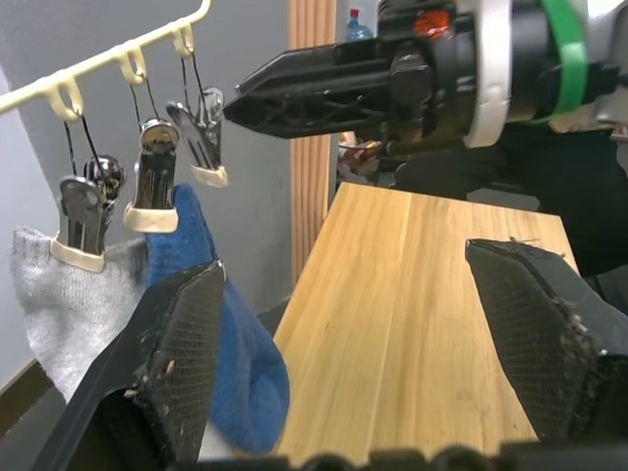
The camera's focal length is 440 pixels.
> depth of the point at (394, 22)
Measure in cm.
17.3 cm
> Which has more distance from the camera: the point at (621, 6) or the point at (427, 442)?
The point at (427, 442)
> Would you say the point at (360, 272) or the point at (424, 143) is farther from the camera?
The point at (360, 272)
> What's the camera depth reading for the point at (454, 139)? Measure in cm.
18.8 cm
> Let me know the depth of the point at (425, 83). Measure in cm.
16.6 cm
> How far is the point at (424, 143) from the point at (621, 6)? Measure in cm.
8.5 cm
